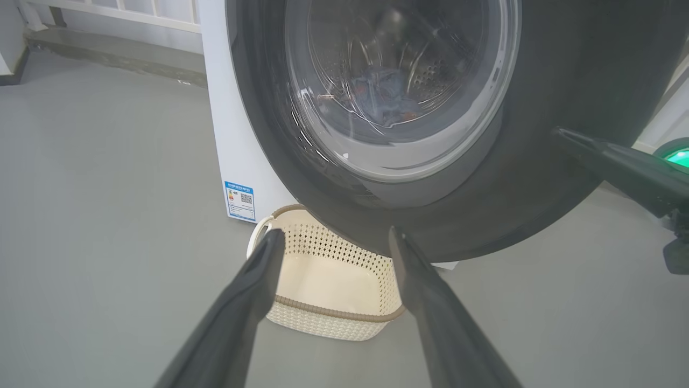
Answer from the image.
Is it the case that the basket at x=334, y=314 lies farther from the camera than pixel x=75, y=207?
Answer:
No.
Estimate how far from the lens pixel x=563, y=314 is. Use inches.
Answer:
24.2 in.
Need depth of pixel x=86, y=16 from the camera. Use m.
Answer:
1.201 m.
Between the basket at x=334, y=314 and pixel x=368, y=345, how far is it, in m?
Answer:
0.165 m.
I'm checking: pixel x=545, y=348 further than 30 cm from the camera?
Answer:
Yes.
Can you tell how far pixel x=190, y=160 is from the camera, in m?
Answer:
0.843 m.
